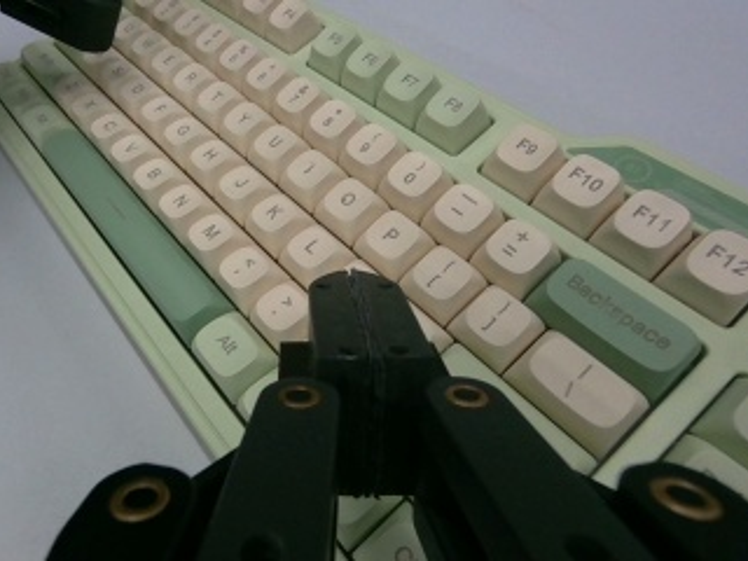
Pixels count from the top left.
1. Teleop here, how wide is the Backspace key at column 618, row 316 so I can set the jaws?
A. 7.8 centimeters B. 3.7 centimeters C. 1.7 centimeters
C
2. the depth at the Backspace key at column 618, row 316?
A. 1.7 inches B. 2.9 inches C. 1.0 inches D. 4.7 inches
D
